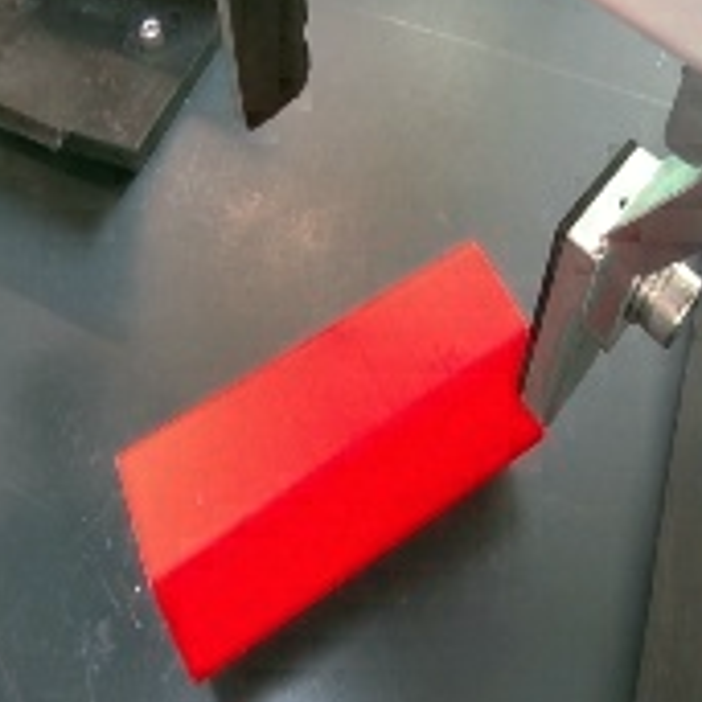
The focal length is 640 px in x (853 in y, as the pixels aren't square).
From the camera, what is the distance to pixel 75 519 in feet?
0.64

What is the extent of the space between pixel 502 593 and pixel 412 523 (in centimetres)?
3.8

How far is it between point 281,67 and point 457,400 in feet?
0.25

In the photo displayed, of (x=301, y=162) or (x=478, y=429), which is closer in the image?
(x=478, y=429)

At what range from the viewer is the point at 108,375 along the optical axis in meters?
0.22

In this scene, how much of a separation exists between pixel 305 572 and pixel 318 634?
3.2cm

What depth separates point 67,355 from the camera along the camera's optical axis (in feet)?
0.72

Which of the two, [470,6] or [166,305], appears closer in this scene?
[166,305]

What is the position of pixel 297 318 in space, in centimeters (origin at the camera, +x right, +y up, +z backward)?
(-1.8, 0.8, -22.0)

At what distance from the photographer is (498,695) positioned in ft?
0.55

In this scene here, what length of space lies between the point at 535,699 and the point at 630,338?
3.71 inches

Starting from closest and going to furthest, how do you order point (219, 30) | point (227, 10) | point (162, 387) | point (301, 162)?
point (227, 10), point (162, 387), point (301, 162), point (219, 30)

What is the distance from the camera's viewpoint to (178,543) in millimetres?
141

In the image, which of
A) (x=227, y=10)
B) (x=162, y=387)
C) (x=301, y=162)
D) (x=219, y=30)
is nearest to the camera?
(x=227, y=10)

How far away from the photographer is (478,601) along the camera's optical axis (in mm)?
177

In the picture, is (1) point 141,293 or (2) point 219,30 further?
(2) point 219,30

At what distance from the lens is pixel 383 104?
0.26 metres

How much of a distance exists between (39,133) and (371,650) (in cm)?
16.5

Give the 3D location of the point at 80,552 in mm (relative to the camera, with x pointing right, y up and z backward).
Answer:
(-80, -45, -191)

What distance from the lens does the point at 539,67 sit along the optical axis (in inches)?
10.49

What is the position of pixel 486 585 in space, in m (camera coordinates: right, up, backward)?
(0.038, -0.049, -0.179)

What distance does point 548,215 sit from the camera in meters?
0.23

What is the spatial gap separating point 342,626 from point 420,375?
0.06 m
